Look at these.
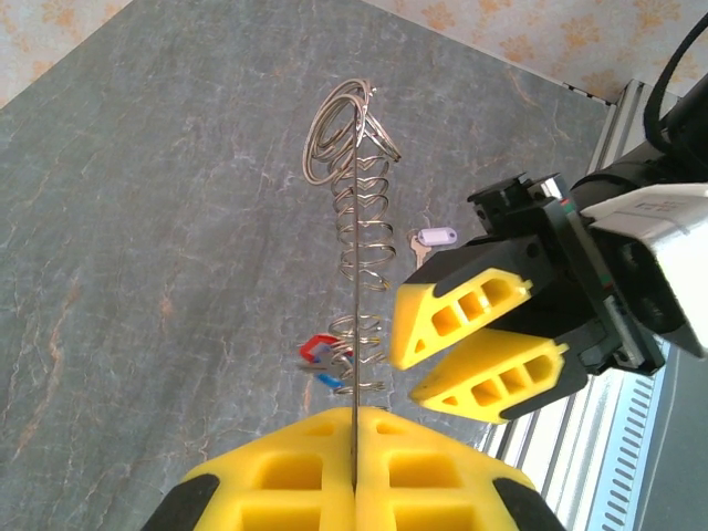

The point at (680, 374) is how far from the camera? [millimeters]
476 mm.

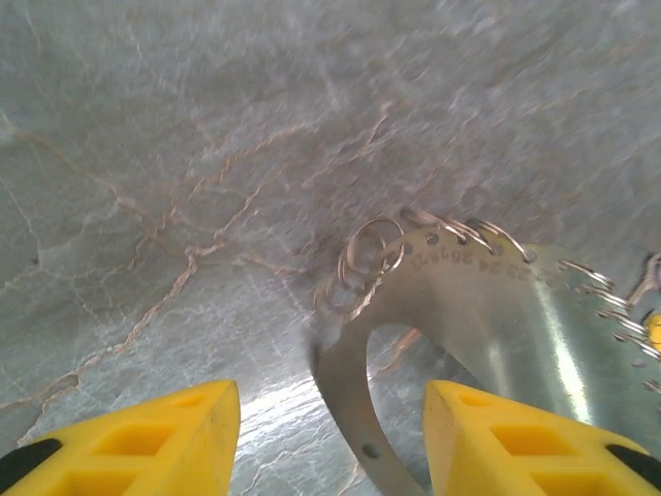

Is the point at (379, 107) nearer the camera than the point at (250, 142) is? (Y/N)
N.

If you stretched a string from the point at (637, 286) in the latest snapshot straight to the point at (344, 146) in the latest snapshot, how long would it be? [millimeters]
247 mm.

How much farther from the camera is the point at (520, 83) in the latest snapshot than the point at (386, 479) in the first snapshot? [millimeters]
158 mm.

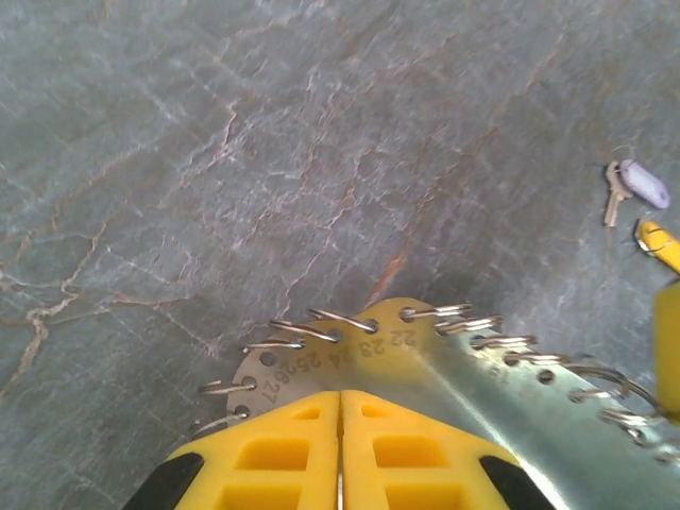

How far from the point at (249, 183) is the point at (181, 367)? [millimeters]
75 mm.

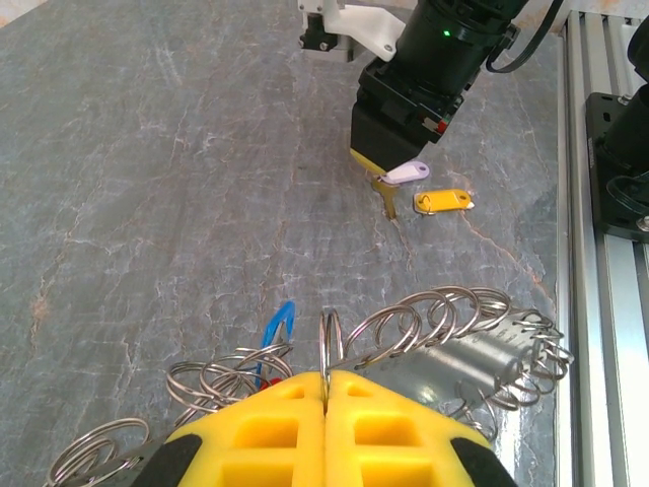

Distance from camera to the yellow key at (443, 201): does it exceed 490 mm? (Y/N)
N.

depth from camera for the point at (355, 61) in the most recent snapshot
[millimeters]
486 mm.

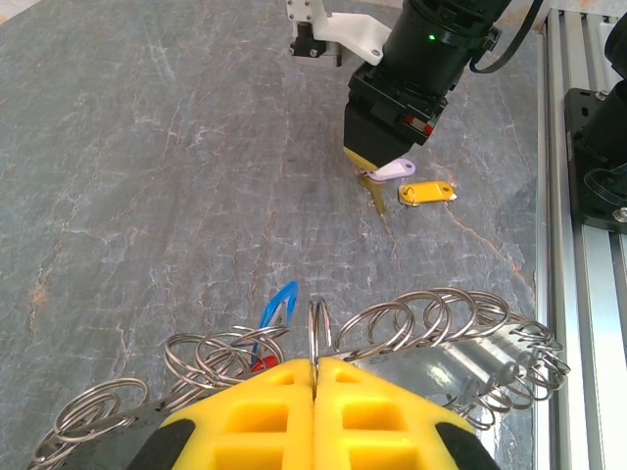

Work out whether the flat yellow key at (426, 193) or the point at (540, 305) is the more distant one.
The flat yellow key at (426, 193).

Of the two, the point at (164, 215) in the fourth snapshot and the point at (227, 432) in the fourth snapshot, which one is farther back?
The point at (164, 215) in the fourth snapshot.

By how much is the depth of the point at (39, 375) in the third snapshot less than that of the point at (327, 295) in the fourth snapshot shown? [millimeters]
175 mm.

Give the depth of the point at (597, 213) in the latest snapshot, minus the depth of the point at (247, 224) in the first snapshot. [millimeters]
-180 mm.

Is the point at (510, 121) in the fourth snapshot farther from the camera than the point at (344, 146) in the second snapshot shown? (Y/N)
Y.

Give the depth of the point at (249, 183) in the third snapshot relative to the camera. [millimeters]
169 mm.

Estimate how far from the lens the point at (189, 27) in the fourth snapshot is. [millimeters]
531 mm.

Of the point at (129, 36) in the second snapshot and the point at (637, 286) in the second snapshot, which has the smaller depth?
The point at (129, 36) in the second snapshot.

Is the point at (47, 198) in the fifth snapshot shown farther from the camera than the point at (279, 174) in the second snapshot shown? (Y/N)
Y.

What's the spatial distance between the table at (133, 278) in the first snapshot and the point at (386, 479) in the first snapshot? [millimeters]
474 mm.

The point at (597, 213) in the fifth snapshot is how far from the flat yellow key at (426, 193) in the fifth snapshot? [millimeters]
146 mm.

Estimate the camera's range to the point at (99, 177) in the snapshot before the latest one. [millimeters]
368 mm.

